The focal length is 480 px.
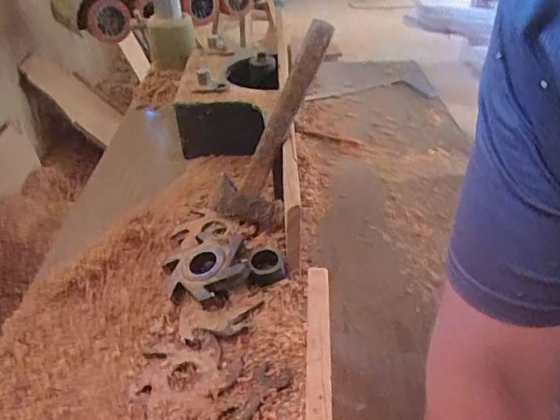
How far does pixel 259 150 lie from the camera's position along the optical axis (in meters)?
0.658

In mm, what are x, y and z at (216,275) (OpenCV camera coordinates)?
(-76, 78, 578)

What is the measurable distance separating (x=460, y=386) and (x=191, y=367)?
1.008 feet

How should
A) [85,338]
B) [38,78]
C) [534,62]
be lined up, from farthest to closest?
[38,78]
[85,338]
[534,62]

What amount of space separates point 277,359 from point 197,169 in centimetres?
43.4

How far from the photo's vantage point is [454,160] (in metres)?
0.822

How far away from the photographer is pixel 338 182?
2.603 ft

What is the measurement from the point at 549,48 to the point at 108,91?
74.00 inches

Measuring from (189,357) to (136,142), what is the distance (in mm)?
560

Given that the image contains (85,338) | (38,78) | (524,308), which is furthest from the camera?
(38,78)

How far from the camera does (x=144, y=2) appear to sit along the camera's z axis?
1.264 meters

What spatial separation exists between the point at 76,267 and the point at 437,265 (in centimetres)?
47.2

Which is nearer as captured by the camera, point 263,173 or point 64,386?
point 64,386

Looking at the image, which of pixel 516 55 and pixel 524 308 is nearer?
pixel 516 55

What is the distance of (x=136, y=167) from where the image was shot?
94.4 cm

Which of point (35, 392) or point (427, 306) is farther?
point (427, 306)

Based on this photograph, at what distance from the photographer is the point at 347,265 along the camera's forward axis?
2.099 feet

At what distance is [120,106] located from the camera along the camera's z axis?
197.2cm

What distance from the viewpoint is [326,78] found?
41.75 inches

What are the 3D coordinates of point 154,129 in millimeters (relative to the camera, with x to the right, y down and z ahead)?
(-251, -161, 960)

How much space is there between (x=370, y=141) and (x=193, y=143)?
32.3 cm

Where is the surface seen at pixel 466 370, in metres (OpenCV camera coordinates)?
(0.117, 0.101, 0.300)

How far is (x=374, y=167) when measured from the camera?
83.4 centimetres
